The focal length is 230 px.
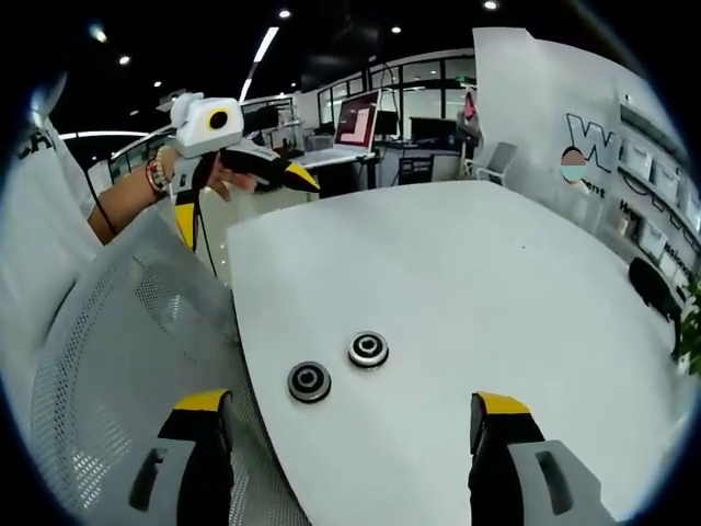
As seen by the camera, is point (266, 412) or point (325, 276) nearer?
point (266, 412)

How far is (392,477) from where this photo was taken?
14.2 centimetres

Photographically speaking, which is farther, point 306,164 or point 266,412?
point 306,164

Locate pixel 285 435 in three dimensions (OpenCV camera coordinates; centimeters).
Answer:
(-6.3, 14.6, 17.4)

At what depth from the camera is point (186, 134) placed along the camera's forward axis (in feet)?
0.52

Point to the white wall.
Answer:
[525,93]

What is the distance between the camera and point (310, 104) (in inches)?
145.57

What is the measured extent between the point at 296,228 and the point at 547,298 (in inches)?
21.01

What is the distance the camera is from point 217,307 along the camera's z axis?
0.971 feet

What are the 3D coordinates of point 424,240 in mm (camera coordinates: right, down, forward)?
(145, -79, 450)

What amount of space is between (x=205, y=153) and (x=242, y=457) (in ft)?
1.05

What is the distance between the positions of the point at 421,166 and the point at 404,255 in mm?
1916

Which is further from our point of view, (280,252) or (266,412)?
(280,252)

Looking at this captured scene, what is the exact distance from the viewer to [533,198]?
138.9cm

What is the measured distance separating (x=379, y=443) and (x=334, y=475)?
0.166 ft

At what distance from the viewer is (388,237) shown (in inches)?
18.07

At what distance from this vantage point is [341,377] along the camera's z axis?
0.744 feet

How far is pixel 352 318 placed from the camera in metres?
0.29
